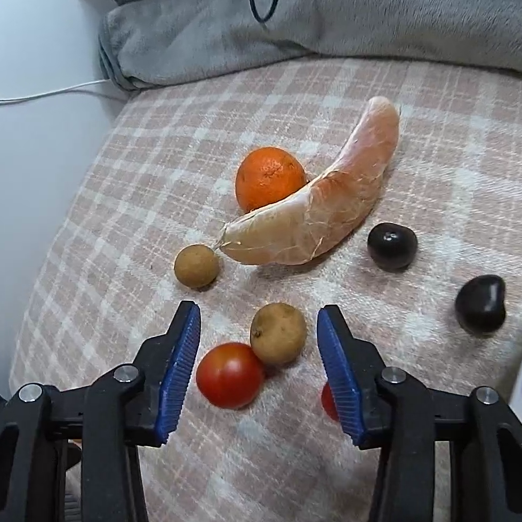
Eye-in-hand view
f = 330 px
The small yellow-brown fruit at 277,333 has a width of 2.4 centimetres.
